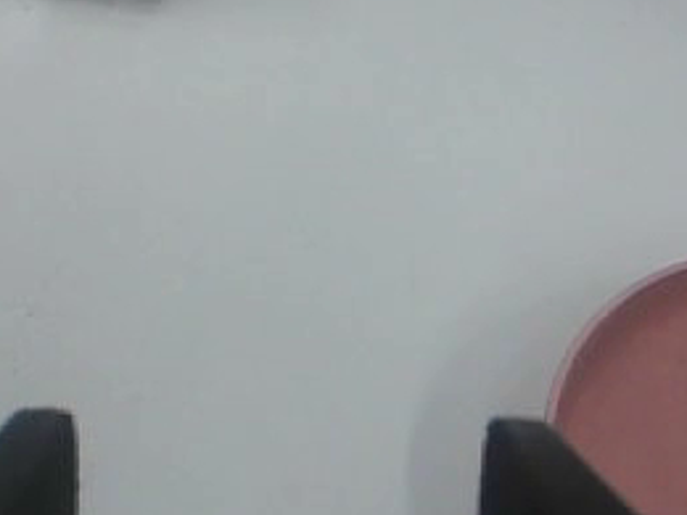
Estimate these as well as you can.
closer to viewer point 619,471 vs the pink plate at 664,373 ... point 619,471
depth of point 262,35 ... 20.5 inches
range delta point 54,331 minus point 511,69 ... -4.0 inches
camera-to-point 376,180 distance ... 18.9 inches
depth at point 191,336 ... 16.9 inches
